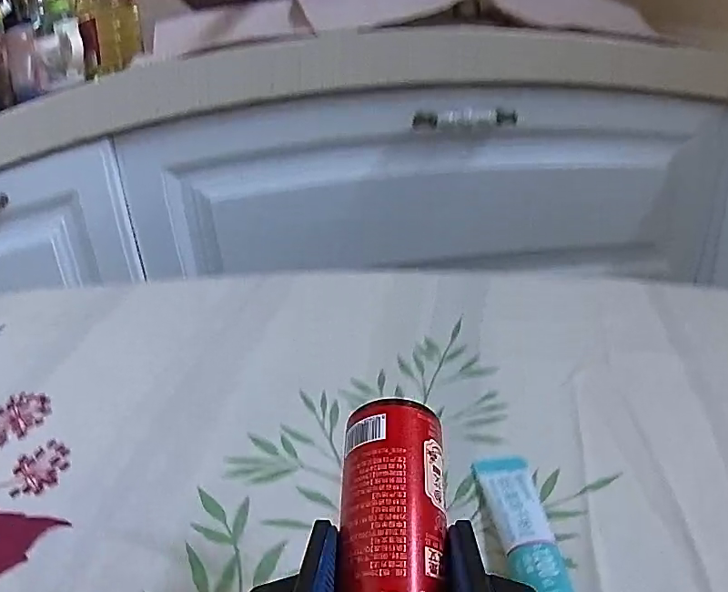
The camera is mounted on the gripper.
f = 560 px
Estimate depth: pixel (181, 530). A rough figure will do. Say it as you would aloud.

twenty-one centimetres

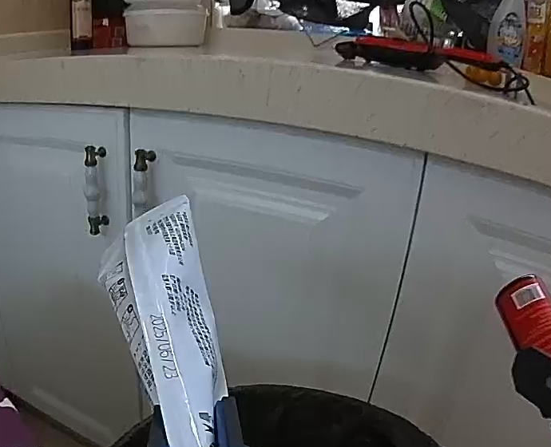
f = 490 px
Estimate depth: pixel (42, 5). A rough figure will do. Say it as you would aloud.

eighty-eight centimetres

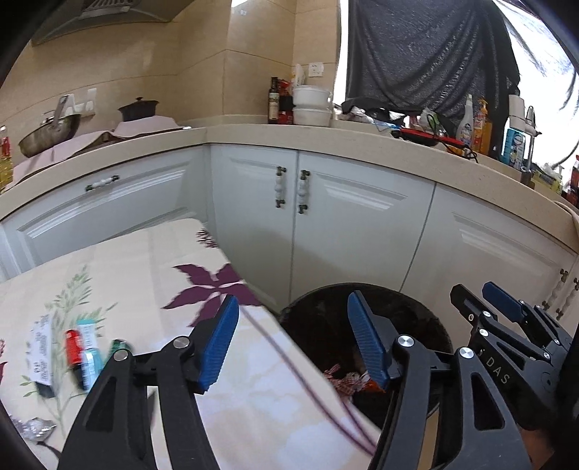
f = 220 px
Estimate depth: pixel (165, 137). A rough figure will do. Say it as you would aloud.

fifty-six centimetres

